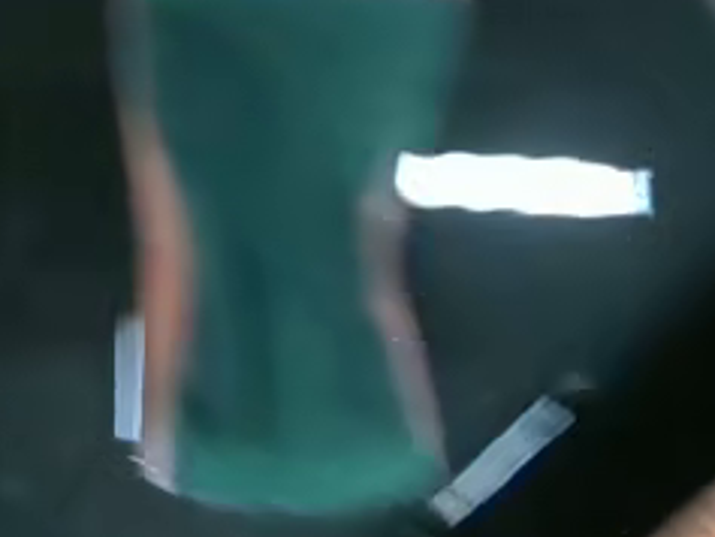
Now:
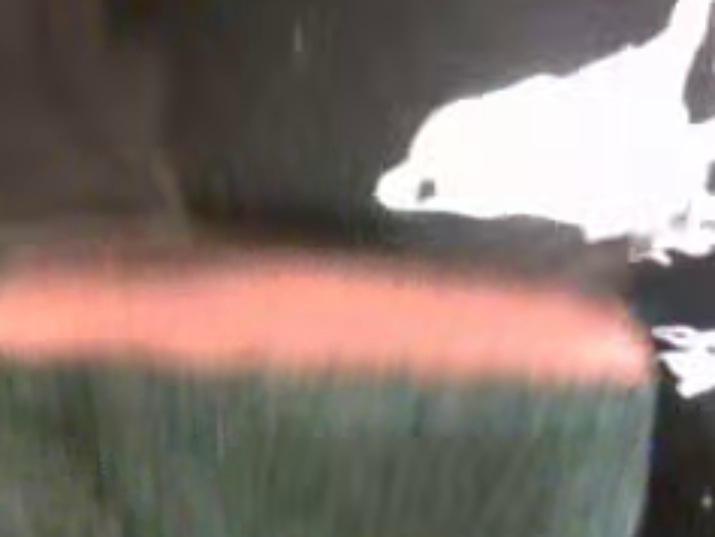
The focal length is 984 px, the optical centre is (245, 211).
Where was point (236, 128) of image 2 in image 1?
out of view
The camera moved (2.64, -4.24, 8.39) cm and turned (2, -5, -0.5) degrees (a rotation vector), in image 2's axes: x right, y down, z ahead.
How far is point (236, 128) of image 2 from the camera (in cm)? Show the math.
Match in image 1: out of view, so can't triangulate
Depth ≈ 9.2 cm
